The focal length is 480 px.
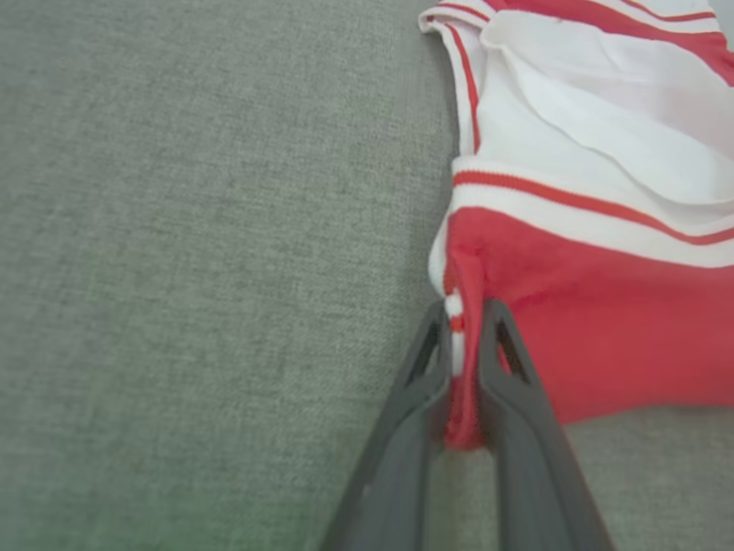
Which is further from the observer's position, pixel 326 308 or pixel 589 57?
pixel 589 57

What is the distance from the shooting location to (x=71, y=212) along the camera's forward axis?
125mm

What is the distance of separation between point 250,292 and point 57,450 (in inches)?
1.88

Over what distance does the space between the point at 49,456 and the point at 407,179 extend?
4.28 inches

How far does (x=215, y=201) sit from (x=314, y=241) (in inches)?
1.06

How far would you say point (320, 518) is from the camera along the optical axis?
9.7 centimetres

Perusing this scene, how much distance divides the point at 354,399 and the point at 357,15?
0.524ft

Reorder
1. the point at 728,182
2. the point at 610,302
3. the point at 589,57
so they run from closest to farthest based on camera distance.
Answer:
the point at 610,302, the point at 728,182, the point at 589,57

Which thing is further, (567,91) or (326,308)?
(567,91)

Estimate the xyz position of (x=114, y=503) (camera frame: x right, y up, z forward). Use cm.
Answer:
(-4.7, -4.3, 9.5)

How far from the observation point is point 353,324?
11.9 cm

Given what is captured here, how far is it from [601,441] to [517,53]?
0.481 feet

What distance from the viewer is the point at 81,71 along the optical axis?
151 mm

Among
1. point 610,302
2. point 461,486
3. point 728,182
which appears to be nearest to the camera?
point 461,486

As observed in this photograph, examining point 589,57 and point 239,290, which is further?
point 589,57

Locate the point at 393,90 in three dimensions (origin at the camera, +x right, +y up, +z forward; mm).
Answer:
(10, 65, 171)

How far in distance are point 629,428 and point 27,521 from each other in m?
0.133

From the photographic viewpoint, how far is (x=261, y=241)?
12.8 cm

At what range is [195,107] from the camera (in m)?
0.150

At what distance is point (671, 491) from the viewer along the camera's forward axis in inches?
4.25

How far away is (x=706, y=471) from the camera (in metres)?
0.112

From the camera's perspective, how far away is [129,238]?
4.85 inches

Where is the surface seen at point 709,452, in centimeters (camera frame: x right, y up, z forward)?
(9.6, -5.0, 11.5)
